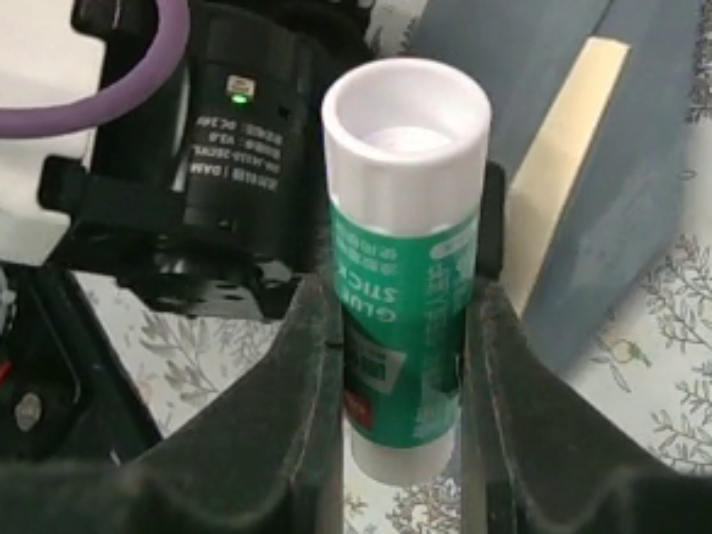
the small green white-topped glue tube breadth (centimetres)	1.8
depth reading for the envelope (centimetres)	40.4
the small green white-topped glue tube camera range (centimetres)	11.6
